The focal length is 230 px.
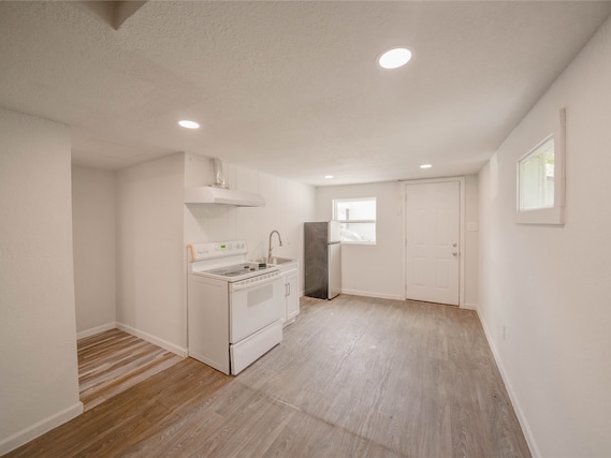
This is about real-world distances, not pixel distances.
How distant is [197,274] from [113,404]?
1.26 m

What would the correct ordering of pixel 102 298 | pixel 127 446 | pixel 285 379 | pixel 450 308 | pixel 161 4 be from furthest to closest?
1. pixel 450 308
2. pixel 102 298
3. pixel 285 379
4. pixel 127 446
5. pixel 161 4

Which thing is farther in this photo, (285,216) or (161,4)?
(285,216)

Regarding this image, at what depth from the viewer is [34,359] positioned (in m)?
1.73

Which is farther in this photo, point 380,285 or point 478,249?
point 380,285

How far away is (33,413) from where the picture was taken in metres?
1.71

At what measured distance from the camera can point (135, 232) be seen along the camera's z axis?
10.5ft

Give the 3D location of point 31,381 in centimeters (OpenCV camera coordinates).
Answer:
(-201, 112, 172)

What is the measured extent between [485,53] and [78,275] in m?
4.69

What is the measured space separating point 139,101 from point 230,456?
2423 mm

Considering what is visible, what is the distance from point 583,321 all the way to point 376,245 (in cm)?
374

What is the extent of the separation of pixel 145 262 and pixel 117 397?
1.55 metres

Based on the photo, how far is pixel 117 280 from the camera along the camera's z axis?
350 centimetres

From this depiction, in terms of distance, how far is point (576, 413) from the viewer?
42.7 inches

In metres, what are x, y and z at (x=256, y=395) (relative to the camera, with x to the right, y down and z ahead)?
(-0.44, 1.48, 2.08)

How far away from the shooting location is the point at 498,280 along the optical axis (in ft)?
8.25

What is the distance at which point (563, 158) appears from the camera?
1189mm

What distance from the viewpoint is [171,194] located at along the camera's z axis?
2796 mm

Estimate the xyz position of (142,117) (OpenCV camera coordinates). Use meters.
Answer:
(-1.25, -0.85, 1.79)

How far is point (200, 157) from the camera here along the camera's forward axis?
2.87 metres

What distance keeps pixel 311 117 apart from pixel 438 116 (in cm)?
96

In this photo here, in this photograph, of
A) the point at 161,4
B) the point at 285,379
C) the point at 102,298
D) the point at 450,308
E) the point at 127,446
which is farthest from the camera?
the point at 450,308
